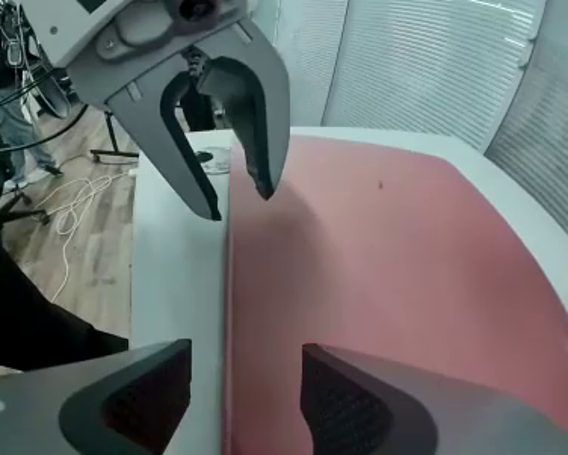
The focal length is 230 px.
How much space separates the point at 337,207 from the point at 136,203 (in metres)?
0.195

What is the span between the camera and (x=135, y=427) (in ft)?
0.155

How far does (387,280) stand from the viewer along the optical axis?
0.175 m

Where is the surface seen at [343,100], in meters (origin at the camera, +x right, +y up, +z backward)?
(0.396, 0.810, -1.355)

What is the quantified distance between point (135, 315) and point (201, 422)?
0.076 metres

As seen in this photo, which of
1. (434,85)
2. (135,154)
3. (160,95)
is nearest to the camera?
(160,95)

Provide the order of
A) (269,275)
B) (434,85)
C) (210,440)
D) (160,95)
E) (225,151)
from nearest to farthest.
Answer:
(210,440) → (160,95) → (269,275) → (225,151) → (434,85)

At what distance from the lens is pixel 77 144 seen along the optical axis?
1452 mm

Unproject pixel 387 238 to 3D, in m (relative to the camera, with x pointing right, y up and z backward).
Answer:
(0.097, -0.009, -0.206)

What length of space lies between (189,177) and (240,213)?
0.246ft

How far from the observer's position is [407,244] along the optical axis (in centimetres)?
20.6

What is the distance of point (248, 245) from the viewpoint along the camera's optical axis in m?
0.176

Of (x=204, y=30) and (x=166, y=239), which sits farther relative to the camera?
(x=166, y=239)

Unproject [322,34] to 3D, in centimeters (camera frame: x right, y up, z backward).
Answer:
(30.7, 135.8, -133.8)

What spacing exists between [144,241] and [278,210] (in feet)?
0.391

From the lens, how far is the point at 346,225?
8.16 inches

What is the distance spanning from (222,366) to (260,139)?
13.7 cm

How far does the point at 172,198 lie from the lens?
0.199m

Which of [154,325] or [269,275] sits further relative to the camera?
[269,275]

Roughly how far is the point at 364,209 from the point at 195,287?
0.575 ft

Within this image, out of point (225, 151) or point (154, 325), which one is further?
point (225, 151)

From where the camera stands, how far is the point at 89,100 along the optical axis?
8.8 cm

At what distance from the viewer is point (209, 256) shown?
0.535ft
